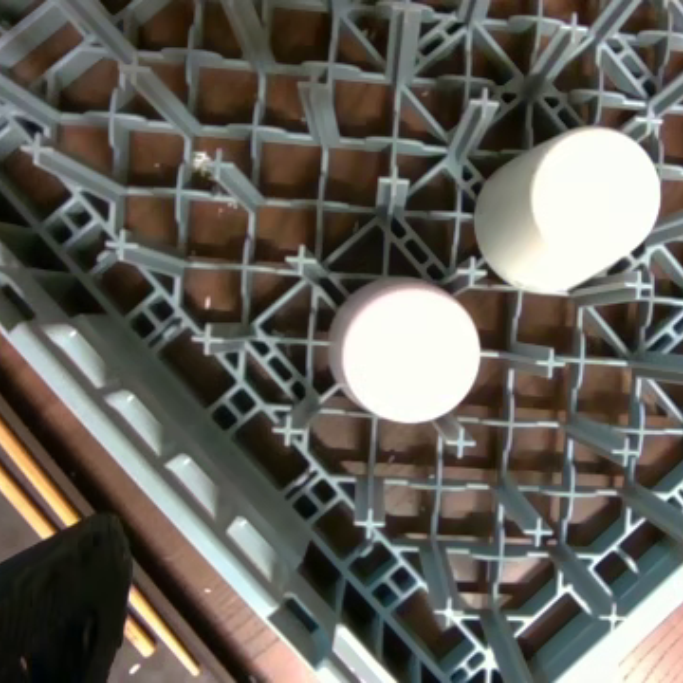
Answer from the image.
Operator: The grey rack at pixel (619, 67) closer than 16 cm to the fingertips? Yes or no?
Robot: no
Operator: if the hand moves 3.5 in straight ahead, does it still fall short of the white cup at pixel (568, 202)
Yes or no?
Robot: yes
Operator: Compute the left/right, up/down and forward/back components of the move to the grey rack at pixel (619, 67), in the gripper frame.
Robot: right 10.9 cm / up 6.7 cm / forward 30.5 cm
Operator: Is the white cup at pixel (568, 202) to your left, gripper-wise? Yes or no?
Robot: no
